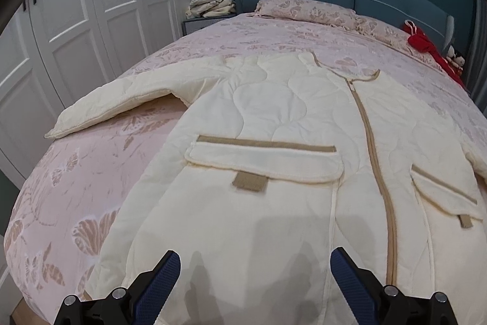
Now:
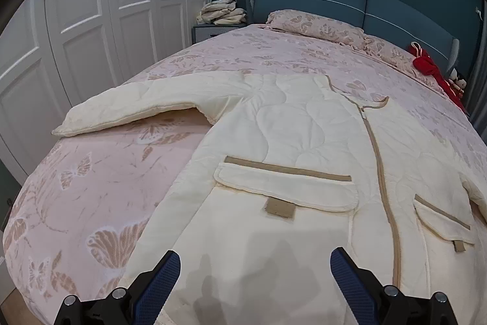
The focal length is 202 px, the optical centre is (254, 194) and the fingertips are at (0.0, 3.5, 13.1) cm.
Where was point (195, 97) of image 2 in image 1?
[170, 83]
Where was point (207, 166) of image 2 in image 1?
[178, 147]
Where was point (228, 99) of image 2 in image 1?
[204, 81]
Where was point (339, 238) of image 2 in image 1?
[320, 211]
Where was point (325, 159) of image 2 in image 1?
[306, 131]
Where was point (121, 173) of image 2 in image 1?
[103, 164]
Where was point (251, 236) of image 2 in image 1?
[217, 213]
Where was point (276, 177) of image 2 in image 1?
[250, 151]
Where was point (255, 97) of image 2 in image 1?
[233, 77]
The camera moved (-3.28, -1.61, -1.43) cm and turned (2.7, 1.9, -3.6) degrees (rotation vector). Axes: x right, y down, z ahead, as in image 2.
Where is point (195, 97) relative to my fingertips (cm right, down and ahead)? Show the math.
Same point in image 1: (170, 83)
Lens distortion: too large to triangulate
Estimated depth ≈ 25.4 cm
Right of the camera ≈ -8.4 cm
Down from the camera ≈ -13.7 cm
From the fingertips = (right, down, depth) − fingertips = (-8.4, -13.7, 25.4) − (0.0, 3.5, 13.1) = (-8.4, -17.2, 12.3) cm
Would the fingertips close on that exact spot? no
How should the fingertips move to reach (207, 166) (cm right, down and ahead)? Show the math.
Same point in image 1: (178, 147)
Lens distortion: too large to triangulate
Estimated depth ≈ 21.6 cm
Right of the camera ≈ -5.2 cm
Down from the camera ≈ -3.0 cm
From the fingertips = (right, down, depth) − fingertips = (-5.2, -3.0, 21.6) − (0.0, 3.5, 13.1) = (-5.2, -6.5, 8.5) cm
Would the fingertips close on that exact spot? no
